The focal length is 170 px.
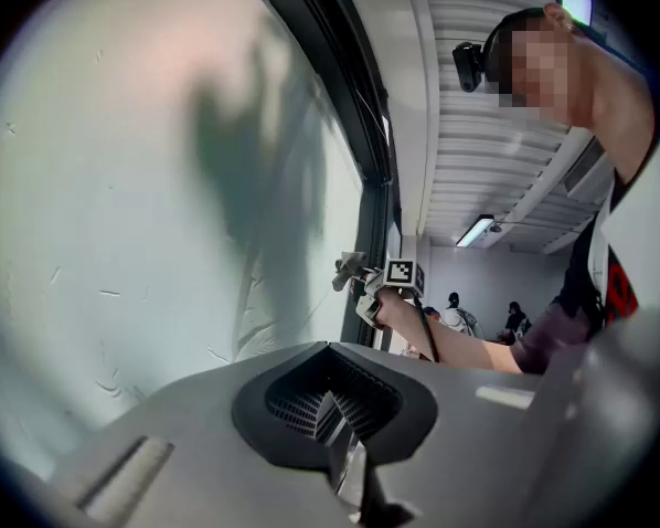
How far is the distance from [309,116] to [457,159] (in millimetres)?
1970

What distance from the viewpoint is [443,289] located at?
290.7 centimetres

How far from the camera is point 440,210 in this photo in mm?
2256

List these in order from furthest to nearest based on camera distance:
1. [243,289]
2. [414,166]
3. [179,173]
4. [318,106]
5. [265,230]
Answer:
1. [414,166]
2. [318,106]
3. [265,230]
4. [243,289]
5. [179,173]

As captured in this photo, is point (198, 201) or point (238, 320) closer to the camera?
point (198, 201)

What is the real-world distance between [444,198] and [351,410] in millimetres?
2670

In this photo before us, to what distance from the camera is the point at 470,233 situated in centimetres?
205.6

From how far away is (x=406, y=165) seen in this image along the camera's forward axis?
147.0 cm

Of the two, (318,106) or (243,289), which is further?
(318,106)

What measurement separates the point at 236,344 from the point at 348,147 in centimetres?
55.5

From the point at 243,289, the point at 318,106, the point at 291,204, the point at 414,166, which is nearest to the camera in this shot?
the point at 243,289

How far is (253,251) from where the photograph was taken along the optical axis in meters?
0.189

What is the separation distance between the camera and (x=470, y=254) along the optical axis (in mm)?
2815

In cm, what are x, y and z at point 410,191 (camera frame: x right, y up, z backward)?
(98.5, 87.9, -183.8)

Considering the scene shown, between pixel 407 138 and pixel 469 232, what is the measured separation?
174.4 cm

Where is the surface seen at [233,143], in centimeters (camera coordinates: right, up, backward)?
(-10.6, 13.3, -14.2)

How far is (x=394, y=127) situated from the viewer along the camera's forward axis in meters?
1.098

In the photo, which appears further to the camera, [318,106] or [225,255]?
[318,106]

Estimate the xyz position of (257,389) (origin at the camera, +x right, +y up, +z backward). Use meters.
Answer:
(-0.029, -0.051, -0.055)

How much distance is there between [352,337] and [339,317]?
7.9 cm

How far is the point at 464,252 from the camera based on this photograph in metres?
2.883

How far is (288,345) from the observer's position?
10.27 inches

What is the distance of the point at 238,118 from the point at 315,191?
7.27 inches
